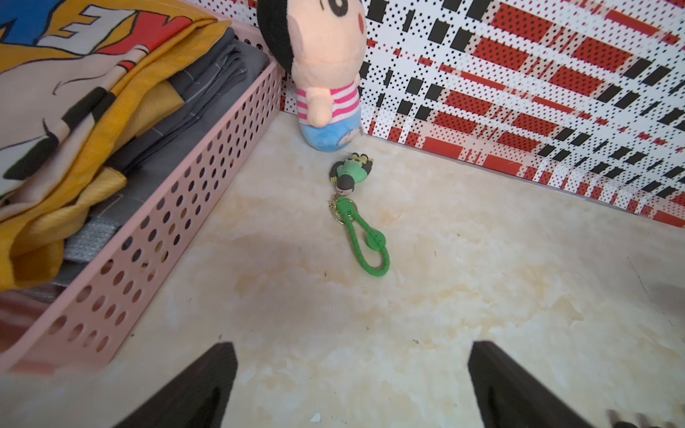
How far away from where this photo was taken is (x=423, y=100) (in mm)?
379

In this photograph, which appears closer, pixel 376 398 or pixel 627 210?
pixel 376 398

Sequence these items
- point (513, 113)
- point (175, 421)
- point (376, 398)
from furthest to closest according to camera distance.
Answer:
point (513, 113) > point (376, 398) > point (175, 421)

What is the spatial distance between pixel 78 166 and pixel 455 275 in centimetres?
32.4

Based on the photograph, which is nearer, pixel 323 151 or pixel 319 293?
pixel 319 293

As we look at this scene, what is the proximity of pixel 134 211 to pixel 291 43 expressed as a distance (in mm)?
176

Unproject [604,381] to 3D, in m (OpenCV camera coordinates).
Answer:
(0.266, 0.159, 0.248)

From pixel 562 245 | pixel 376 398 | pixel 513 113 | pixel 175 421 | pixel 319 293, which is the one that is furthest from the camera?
pixel 513 113

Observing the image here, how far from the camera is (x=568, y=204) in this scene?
15.89 inches

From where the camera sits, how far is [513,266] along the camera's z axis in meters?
0.30

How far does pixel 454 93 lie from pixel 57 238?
430 millimetres

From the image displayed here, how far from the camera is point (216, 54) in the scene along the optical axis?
10.13 inches

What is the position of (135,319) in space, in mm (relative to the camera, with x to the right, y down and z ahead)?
(-148, 70, 188)

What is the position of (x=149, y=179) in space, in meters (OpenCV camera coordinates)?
(-0.138, -0.023, 0.187)

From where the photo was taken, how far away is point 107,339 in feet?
0.55

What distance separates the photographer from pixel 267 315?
0.22 m

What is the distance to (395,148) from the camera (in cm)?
37.9

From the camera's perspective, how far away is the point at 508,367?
7.6 cm

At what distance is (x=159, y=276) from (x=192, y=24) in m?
0.22

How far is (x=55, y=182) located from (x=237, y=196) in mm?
132

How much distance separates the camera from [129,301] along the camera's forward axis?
0.574ft

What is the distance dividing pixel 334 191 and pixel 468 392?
0.22 metres

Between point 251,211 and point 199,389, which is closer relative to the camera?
point 199,389
